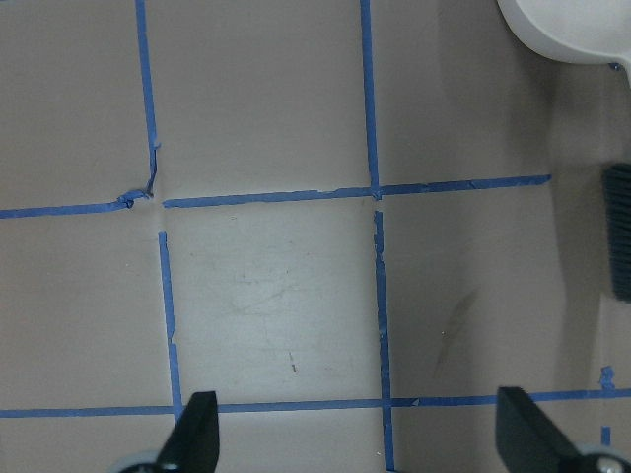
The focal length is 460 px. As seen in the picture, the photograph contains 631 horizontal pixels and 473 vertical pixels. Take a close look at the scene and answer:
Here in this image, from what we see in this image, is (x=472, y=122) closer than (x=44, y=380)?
Yes

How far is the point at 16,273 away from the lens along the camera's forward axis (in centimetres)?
52.5

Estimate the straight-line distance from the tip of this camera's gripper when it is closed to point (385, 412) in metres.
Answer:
0.39

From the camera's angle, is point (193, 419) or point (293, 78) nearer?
point (193, 419)

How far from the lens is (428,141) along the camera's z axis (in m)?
0.48

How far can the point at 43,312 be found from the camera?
52.8 centimetres

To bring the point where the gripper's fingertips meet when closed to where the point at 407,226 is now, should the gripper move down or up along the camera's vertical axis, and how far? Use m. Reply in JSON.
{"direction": "up", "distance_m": 0.069}

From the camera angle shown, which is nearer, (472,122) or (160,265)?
(472,122)

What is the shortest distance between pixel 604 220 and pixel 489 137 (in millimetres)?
151

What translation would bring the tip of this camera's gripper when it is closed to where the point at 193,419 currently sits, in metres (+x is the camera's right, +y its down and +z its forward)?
(-0.047, -0.008, -0.035)

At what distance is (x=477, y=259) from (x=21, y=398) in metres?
0.56

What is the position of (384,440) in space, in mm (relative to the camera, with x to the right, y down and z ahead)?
(73, 235, 521)

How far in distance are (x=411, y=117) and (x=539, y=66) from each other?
14.0cm

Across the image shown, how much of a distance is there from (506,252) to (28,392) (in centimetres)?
57.5

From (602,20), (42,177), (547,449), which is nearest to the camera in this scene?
(547,449)

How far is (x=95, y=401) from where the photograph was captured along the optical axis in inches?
21.10

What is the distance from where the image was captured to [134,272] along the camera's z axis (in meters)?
0.52

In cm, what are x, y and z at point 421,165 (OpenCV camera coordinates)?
(10.9, -7.6, 48.8)

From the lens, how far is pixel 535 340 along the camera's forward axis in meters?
0.50

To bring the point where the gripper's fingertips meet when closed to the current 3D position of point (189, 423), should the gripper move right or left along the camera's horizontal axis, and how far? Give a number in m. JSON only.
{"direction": "left", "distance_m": 0.047}

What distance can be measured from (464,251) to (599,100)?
0.682 ft

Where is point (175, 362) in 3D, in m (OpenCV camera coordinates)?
(-0.167, 0.146, 0.526)

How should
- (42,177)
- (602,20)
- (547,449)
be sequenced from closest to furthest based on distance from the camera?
(547,449) → (602,20) → (42,177)

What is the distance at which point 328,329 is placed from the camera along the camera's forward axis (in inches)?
20.16

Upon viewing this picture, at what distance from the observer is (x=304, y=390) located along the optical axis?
20.49 inches

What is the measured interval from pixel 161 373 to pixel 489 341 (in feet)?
1.23

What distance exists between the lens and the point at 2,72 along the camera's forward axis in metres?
0.50
